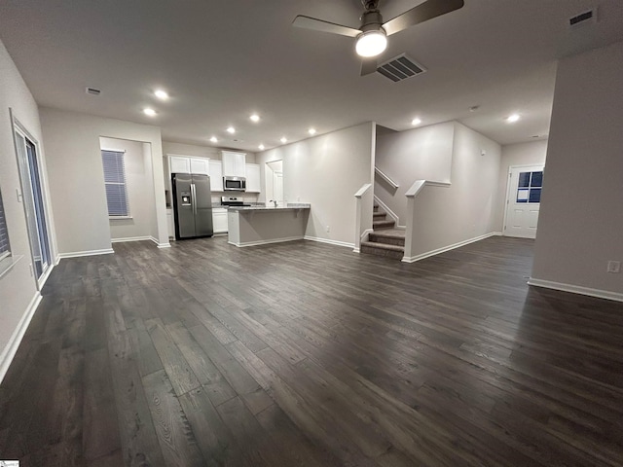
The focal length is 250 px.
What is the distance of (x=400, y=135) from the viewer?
253 inches

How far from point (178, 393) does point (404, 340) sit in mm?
1687

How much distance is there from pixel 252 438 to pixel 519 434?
52.4 inches

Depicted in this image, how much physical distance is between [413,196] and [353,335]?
3.04 meters

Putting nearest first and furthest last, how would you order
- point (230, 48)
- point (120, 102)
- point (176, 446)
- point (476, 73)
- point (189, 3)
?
point (176, 446) → point (189, 3) → point (230, 48) → point (476, 73) → point (120, 102)

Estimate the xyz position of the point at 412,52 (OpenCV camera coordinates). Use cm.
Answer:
(111, -200, 276)

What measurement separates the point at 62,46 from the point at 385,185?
6.30 meters

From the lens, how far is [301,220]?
23.5 feet

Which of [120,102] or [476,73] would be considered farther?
[120,102]

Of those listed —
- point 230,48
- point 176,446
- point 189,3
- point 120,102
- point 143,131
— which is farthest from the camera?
point 143,131

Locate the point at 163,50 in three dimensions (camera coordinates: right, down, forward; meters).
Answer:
(-1.60, -1.98, 2.71)

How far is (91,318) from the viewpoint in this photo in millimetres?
2479

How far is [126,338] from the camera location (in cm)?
213

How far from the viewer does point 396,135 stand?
6523 millimetres

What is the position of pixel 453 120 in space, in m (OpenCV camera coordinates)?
(2.98, -2.39, 5.29)

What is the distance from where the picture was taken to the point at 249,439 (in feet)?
4.05

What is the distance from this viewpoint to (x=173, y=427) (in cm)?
129

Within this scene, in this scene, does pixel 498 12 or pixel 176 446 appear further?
pixel 498 12

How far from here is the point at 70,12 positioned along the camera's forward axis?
2.16 m

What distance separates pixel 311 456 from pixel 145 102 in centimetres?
526

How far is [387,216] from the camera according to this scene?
6.76 metres

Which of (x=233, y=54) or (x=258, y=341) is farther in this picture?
(x=233, y=54)

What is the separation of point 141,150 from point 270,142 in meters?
3.44
